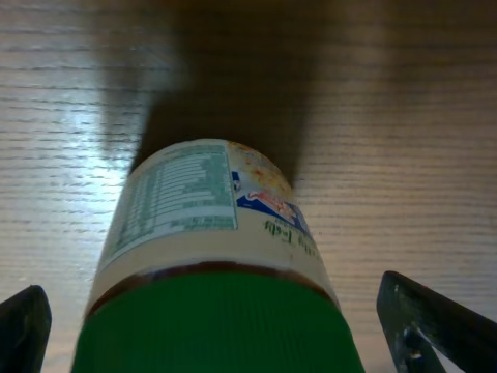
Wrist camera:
the green lid at (227,321) depth value - 0.059 m
sideways alignment to the green lid at (227,321) - right 0.004 m
